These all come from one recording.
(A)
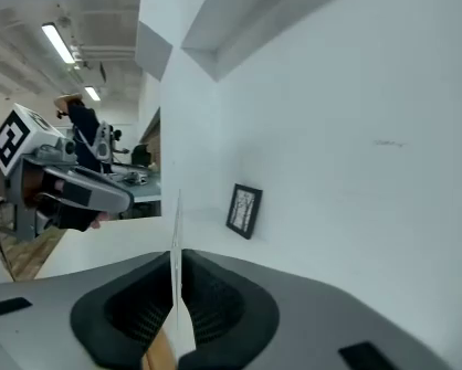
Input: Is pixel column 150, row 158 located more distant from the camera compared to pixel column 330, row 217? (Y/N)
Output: Y
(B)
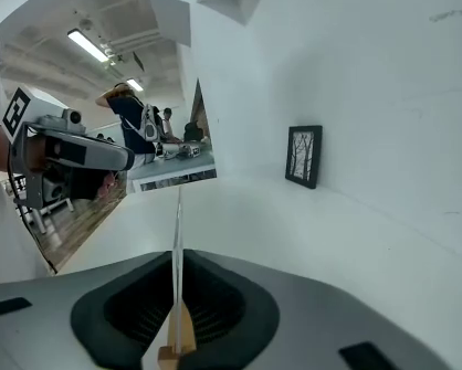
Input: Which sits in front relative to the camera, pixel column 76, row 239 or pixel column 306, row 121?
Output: pixel column 306, row 121
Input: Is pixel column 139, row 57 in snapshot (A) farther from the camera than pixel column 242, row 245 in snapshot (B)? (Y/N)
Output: Y
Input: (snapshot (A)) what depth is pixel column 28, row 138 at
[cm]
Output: 9 cm
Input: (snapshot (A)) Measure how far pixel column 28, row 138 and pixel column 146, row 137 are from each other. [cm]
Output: 329 cm
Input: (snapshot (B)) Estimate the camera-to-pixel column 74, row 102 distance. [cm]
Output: 264 cm
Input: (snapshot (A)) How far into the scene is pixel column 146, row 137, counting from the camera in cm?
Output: 291 cm
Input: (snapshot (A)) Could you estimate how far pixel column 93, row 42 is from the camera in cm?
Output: 151 cm
